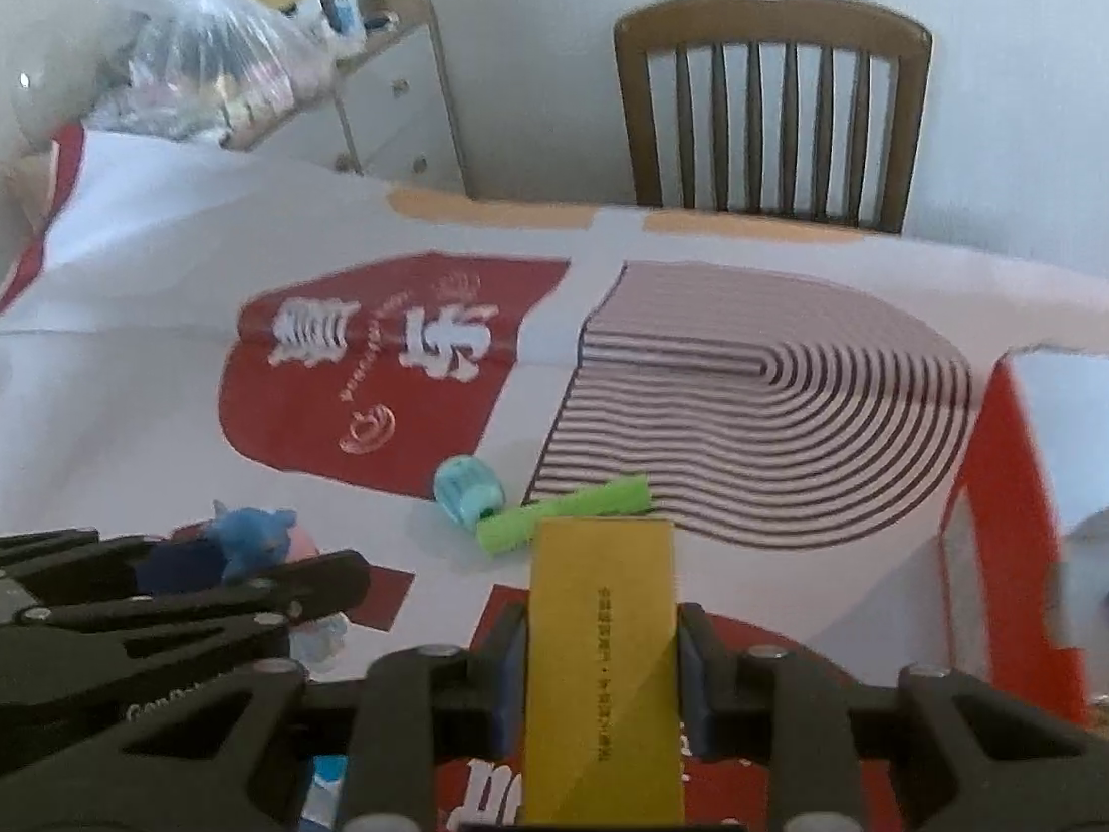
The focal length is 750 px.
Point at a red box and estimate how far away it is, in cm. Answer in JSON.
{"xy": [1011, 523], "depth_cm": 23.2}
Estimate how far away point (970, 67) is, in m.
0.914
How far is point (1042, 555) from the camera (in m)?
0.201
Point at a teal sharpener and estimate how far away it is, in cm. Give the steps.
Location: (467, 495)
Edges: (442, 510), (492, 470)
Size in the image = sqrt((492 - 442)**2 + (510 - 470)**2) = 64 px
True size ~ 3.1 cm
Depth = focal length * true size / size in the image = 750 * 3.1 / 64 = 36.3 cm
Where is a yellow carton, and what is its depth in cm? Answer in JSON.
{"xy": [600, 664], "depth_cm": 12.5}
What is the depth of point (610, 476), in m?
0.370
